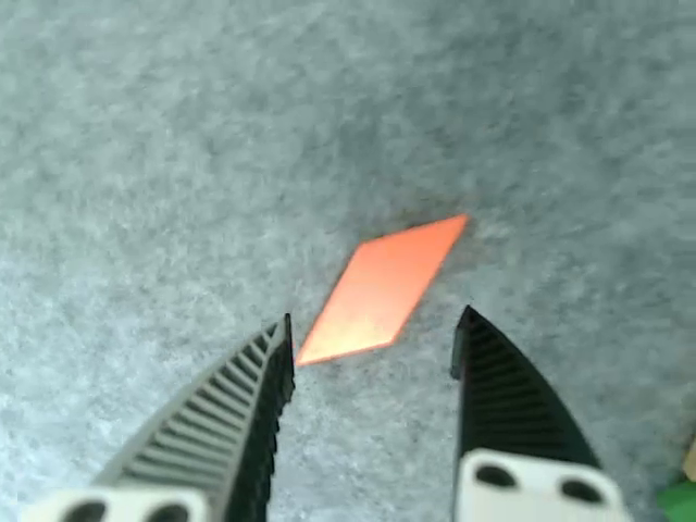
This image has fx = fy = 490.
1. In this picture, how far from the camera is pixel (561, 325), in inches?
6.8 inches.
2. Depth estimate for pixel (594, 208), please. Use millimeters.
162 millimeters.
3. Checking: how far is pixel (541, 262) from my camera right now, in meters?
0.169 meters.
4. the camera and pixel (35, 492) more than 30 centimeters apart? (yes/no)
No.
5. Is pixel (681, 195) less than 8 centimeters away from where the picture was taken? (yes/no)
No.
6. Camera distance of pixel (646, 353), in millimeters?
171 millimeters.
